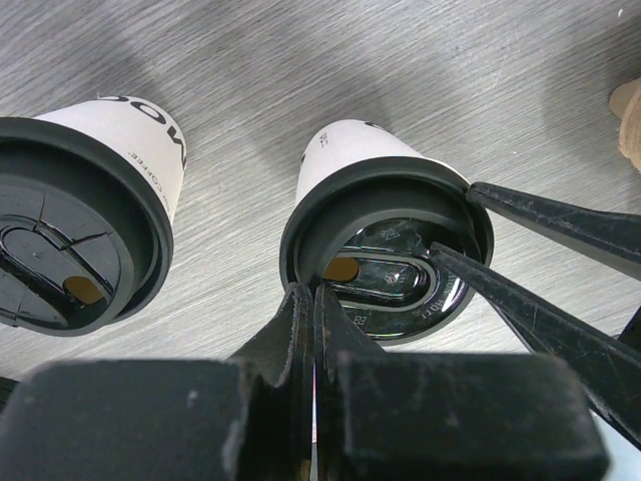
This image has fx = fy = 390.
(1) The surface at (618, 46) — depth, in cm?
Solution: The camera sees the surface at (618, 46) at a depth of 23.4 cm.
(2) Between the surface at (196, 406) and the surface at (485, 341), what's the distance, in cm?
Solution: The surface at (485, 341) lies at a distance from the surface at (196, 406) of about 37.9 cm.
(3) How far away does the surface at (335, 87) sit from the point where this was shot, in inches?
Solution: The surface at (335, 87) has a depth from the camera of 9.2 in.
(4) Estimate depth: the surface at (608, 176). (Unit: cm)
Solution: Measured from the camera, the surface at (608, 176) is 28.2 cm away.
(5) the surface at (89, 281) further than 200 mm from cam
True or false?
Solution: false
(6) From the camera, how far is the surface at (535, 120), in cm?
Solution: Seen from the camera, the surface at (535, 120) lies at a depth of 25.4 cm.
